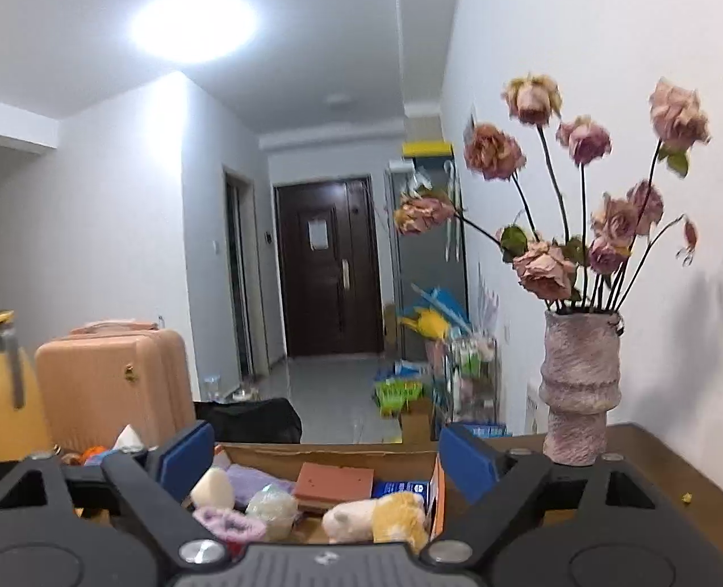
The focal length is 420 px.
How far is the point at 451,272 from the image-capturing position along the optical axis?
122.25 inches

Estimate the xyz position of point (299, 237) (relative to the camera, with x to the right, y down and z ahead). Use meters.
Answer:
(-0.735, -0.676, 4.971)

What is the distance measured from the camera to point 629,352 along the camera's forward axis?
2.462 ft

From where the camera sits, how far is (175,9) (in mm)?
1912

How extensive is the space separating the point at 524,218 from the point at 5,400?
5.335ft

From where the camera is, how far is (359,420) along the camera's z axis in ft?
9.531

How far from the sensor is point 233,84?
3.184 meters

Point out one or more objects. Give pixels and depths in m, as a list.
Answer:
- box (327, 456): 0.550 m

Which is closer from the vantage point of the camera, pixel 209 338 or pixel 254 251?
pixel 209 338

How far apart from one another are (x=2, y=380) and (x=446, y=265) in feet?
9.550

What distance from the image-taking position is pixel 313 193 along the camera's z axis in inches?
193.71

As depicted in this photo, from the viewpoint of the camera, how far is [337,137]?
458.6 cm

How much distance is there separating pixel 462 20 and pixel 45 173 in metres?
3.477

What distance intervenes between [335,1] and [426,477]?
8.578 feet

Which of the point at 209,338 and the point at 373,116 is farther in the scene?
the point at 373,116

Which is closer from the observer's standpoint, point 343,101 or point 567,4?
point 567,4

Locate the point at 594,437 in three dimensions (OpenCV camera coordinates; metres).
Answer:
(0.360, 0.210, 0.548)

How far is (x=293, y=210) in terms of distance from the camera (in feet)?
16.273
